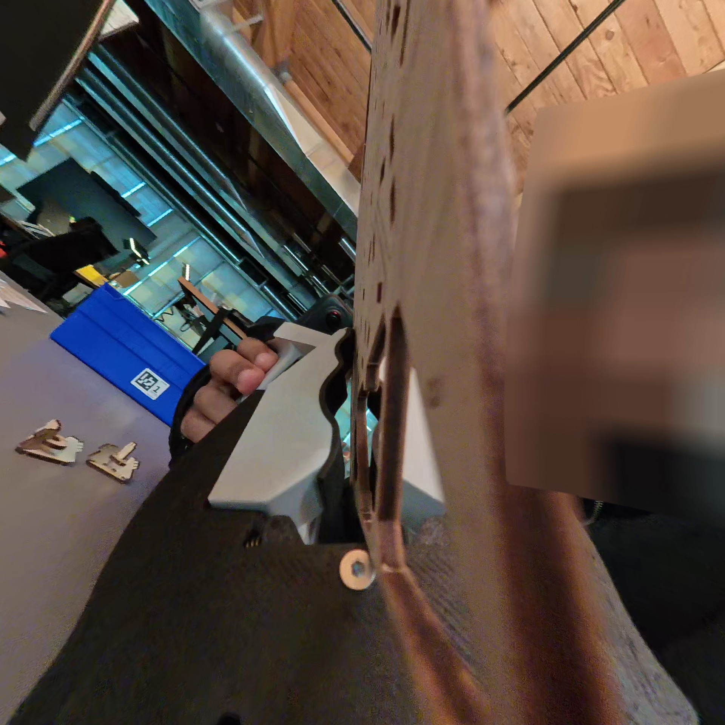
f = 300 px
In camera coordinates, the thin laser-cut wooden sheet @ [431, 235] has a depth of 0.05 m.
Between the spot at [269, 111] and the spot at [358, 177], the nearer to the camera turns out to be the spot at [269, 111].
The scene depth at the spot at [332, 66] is 2.78 m.
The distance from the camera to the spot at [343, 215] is 2.90 m.
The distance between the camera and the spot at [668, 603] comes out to 0.19 m.
